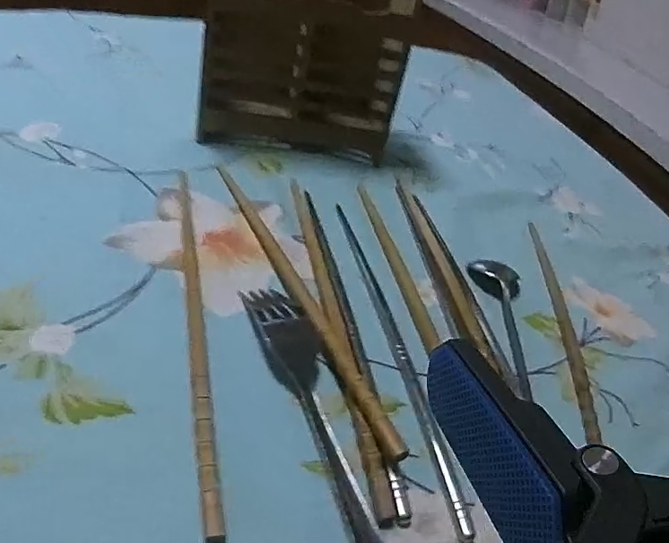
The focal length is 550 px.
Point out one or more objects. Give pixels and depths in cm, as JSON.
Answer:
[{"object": "wooden slatted utensil holder", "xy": [303, 47], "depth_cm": 35.1}, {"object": "fork", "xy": [299, 370], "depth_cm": 24.0}, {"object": "spoon", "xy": [505, 291], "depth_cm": 32.2}]

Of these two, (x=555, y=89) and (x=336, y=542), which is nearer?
(x=336, y=542)

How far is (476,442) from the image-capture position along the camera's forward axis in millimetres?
97

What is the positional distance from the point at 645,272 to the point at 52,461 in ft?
1.329

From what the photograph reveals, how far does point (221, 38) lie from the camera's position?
339mm

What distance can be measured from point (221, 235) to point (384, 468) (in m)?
0.158

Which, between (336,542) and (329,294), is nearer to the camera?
(336,542)

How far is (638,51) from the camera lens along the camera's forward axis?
857 millimetres

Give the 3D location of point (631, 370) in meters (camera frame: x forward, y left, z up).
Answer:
(0.292, -0.179, -0.063)

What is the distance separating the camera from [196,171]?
0.347 meters

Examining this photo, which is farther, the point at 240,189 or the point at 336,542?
the point at 240,189

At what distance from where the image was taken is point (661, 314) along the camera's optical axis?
34.5 cm

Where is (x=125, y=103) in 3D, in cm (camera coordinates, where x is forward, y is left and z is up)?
(40.2, 16.3, 13.3)

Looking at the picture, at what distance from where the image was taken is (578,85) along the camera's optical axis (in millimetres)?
631

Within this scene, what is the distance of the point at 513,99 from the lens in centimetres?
64.7

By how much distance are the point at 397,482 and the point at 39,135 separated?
0.316 meters

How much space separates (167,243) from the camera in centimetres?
28.5

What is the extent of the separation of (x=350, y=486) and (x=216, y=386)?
6.9cm
